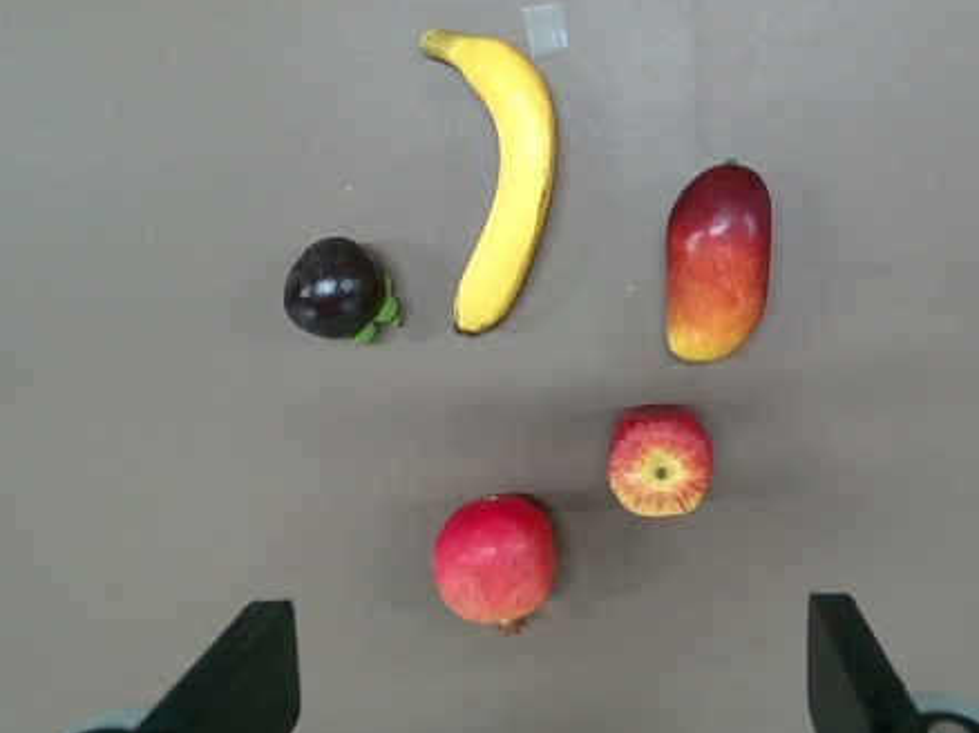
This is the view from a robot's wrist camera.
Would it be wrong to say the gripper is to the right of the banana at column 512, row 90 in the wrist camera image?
no

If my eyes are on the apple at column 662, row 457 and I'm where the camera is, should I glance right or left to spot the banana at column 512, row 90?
left

